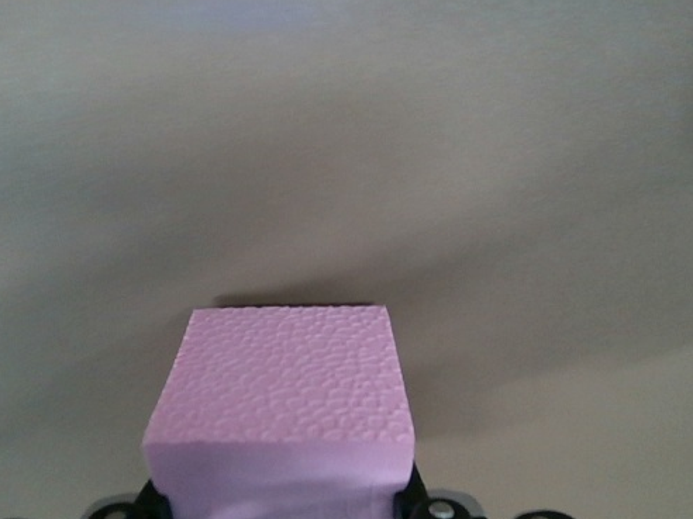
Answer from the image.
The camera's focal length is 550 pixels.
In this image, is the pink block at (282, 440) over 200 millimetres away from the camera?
no
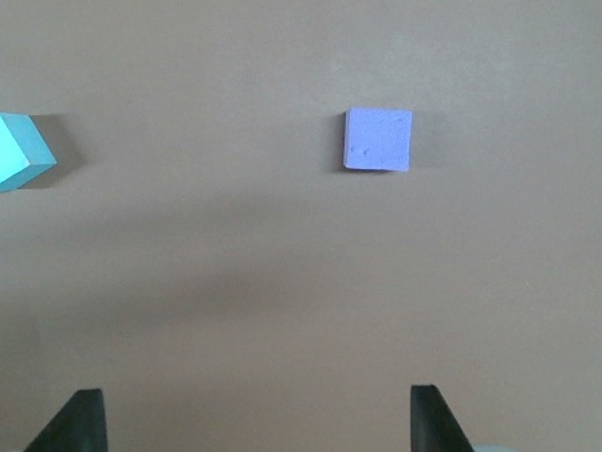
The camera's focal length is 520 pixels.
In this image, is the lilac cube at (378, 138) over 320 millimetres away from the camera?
yes
